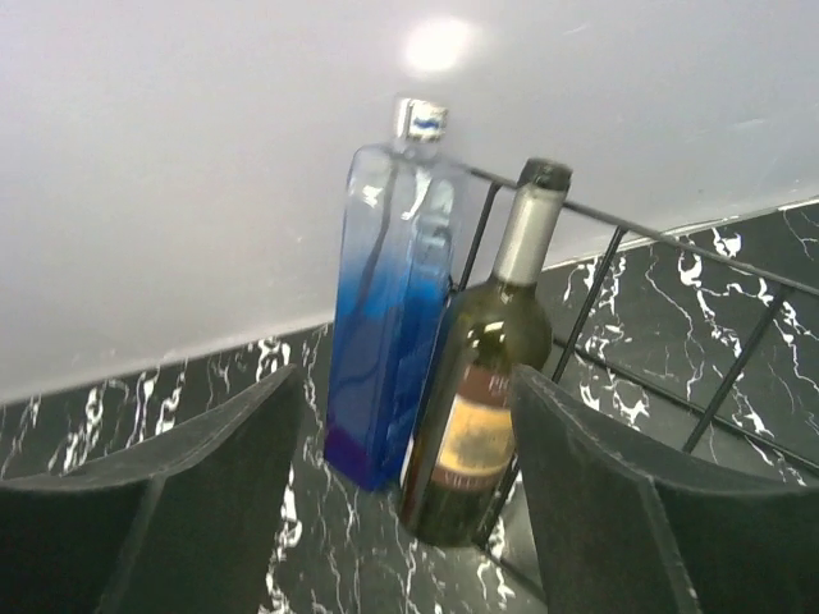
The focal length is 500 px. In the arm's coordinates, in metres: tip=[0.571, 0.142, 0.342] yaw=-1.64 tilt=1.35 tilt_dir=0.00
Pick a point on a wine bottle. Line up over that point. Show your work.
Wine bottle: at (495, 329)
Where the gripper would land: (521, 500)
Gap right in the image ≈ 0.011 m (as if seen from straight overhead; perspective puts the point's pixel left of the landing spot)
Gap up in the image ≈ 0.081 m
Image right, in the arm's axes = (cos(yaw), sin(yaw)) = (cos(-1.64), sin(-1.64)) = (-0.069, -0.998)
Image up, in the arm's axes = (-sin(yaw), cos(yaw)) = (0.998, -0.069)
Move = gap right × image right + gap up × image up = 0.011 × (-0.069, -0.998) + 0.081 × (0.998, -0.069) = (0.080, -0.017) m
Goal = tip + move = (0.571, 0.142) + (0.080, -0.017) = (0.651, 0.125) m
Distance to move = √(0.080² + (-0.017)²) = 0.082 m
Already lined up (within 0.02 m)? 0.082 ≥ 0.02, so no
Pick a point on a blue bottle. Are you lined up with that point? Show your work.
Blue bottle: at (405, 191)
Where the gripper would land: (521, 500)
Gap right in the image ≈ -0.028 m
Gap up in the image ≈ 0.150 m
Image right, in the arm's axes = (cos(yaw), sin(yaw)) = (cos(-1.64), sin(-1.64)) = (-0.069, -0.998)
Image up, in the arm's axes = (-sin(yaw), cos(yaw)) = (0.998, -0.069)
Move = gap right × image right + gap up × image up = -0.028 × (-0.069, -0.998) + 0.150 × (0.998, -0.069) = (0.152, 0.018) m
Goal = tip + move = (0.571, 0.142) + (0.152, 0.018) = (0.723, 0.160) m
Distance to move = √(0.152² + 0.018²) = 0.153 m
Lined up (within 0.02 m)? 0.153 ≥ 0.02, so no
